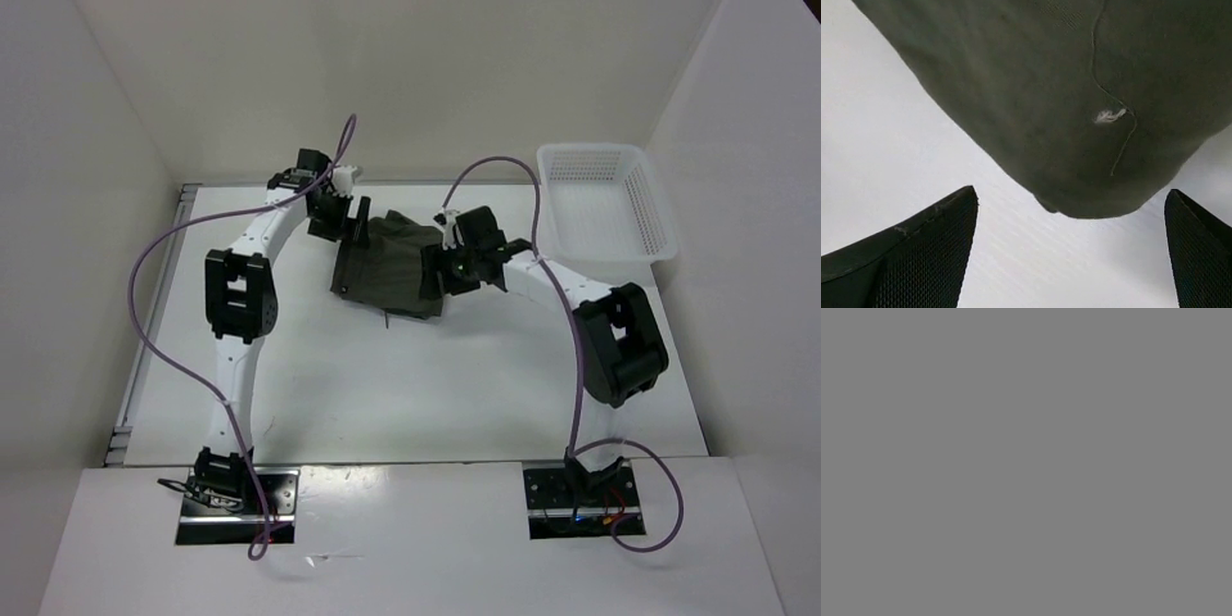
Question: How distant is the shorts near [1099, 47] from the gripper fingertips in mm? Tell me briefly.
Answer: Roughly 52 mm.

